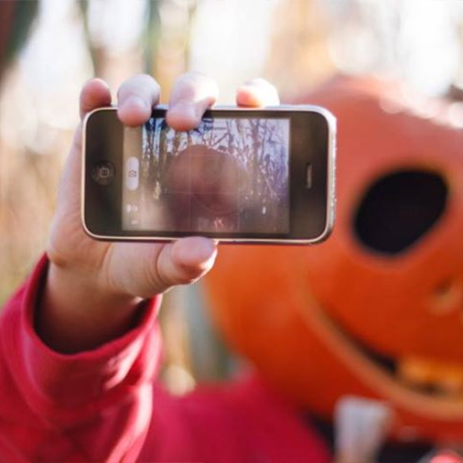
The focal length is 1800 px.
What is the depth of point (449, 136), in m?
1.416
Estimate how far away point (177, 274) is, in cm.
82.2
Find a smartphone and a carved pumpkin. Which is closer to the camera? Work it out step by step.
Smartphone: at (211, 177), depth ~ 84.7 cm
Carved pumpkin: at (423, 270), depth ~ 137.3 cm
Depths: 84.7 < 137.3
Answer: smartphone
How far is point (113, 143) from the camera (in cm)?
84.9
